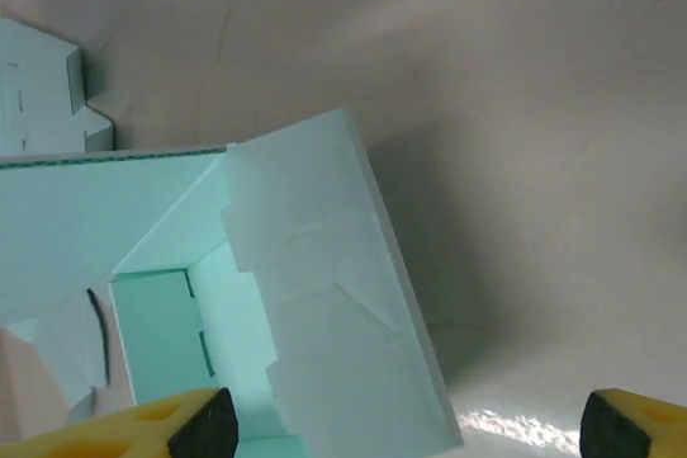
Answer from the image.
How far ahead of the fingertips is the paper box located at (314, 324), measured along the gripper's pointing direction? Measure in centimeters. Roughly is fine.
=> Roughly 4 cm.
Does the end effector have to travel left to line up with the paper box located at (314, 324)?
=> Yes.
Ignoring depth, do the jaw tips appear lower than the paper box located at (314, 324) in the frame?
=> Yes.
